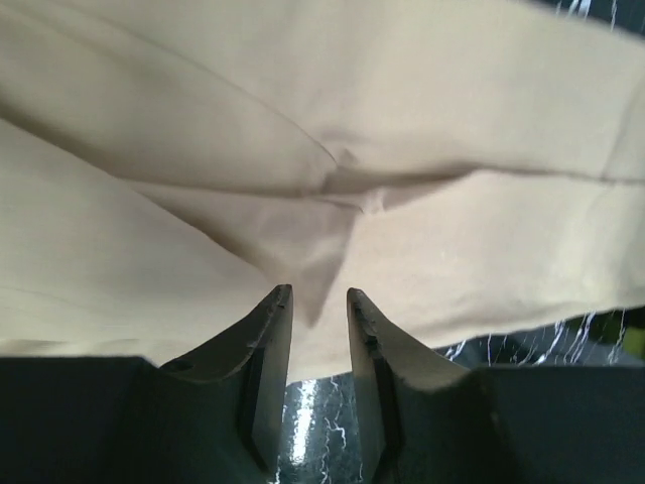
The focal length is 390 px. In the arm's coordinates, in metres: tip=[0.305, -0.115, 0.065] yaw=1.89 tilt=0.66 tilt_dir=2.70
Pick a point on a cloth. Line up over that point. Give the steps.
Cloth: at (435, 155)
Where the gripper would land: (271, 249)
Error right in the picture ≈ 0.098 m
Error up in the picture ≈ 0.038 m
Picture right, in the arm's axes = (cos(yaw), sin(yaw)) = (cos(1.89), sin(1.89)) = (-0.314, 0.949)
Picture up, in the arm's axes = (-sin(yaw), cos(yaw)) = (-0.949, -0.314)
Move = error right * picture right + error up * picture up = 0.098 * (-0.314, 0.949) + 0.038 * (-0.949, -0.314) = (-0.067, 0.081) m
New position = tip + move = (0.305, -0.115) + (-0.067, 0.081) = (0.238, -0.034) m
Length of the move = sqrt((-0.067)^2 + 0.081^2) = 0.105 m
Lined up before the move (within 0.02 m)? 0.105 >= 0.02, so no
